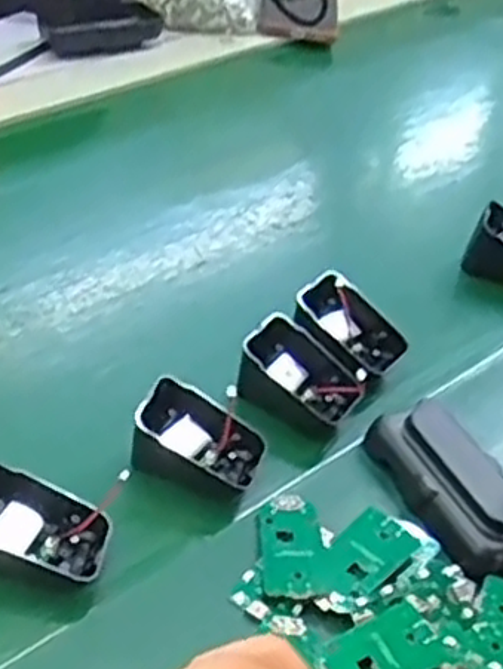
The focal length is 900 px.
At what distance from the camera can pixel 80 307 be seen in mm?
579

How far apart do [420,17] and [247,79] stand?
0.28 meters

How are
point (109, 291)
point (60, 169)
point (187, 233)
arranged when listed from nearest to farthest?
point (109, 291) < point (187, 233) < point (60, 169)

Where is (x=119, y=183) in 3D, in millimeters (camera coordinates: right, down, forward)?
(-125, -139, 863)

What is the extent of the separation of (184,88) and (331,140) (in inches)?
5.99

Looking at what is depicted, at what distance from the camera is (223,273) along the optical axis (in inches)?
24.84

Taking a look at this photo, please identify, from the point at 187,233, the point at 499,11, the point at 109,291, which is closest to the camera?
the point at 109,291

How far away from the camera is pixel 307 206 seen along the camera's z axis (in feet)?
2.32

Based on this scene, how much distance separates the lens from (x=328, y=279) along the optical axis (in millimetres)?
564

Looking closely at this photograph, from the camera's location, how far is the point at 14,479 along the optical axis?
41.6 centimetres

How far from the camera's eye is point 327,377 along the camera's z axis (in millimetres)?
534

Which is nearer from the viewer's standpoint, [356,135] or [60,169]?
[60,169]

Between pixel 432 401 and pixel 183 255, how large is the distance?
210 mm

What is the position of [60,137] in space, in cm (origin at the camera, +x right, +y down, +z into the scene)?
(-17.2, -17.4, 82.6)

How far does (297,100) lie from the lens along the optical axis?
923 millimetres

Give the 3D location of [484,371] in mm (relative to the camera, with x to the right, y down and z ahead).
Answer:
(139, 25, 572)

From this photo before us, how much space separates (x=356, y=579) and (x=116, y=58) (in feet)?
1.95

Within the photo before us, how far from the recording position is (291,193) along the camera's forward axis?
2.363ft

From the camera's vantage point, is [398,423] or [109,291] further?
[109,291]

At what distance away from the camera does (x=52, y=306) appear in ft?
1.89

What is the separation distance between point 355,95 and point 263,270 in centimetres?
37.2
